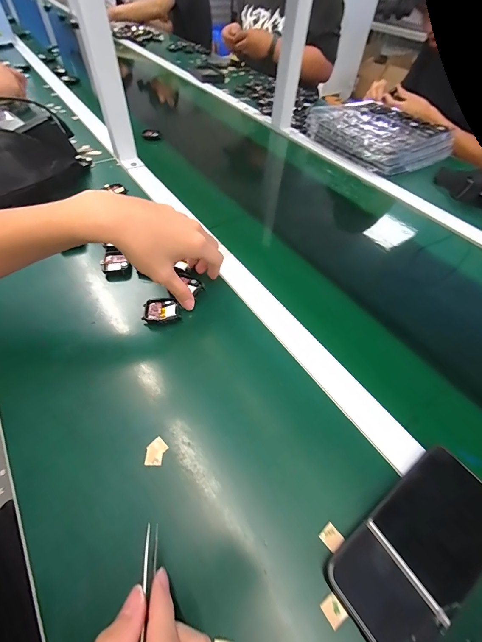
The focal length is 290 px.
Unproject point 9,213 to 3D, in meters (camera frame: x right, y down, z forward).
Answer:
(-0.223, -0.103, 0.278)

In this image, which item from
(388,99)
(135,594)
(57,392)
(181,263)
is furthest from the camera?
(388,99)

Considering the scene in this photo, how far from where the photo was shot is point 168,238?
12.38 inches

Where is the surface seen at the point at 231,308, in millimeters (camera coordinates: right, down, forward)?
(-13, -17, 401)

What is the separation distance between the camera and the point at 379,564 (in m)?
0.23

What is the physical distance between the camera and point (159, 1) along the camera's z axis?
4.724ft

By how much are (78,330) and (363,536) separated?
1.200ft

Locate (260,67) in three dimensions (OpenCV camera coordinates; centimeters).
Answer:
(8.0, -102.4, 116.7)

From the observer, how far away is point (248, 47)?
3.654ft

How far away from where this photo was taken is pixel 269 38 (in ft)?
3.58

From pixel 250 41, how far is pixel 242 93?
1.000 feet

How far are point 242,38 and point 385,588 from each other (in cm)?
155.7

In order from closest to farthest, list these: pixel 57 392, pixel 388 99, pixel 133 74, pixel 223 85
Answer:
pixel 57 392
pixel 388 99
pixel 223 85
pixel 133 74

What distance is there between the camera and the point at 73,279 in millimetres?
412

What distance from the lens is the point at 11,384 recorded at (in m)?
0.31

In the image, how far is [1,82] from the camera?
759mm

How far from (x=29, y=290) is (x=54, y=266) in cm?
5.4

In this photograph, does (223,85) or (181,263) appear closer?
(181,263)

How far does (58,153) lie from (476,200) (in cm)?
81.3

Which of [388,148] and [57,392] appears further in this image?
[388,148]

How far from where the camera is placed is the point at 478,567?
22.6cm

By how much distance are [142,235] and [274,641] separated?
1.164 feet
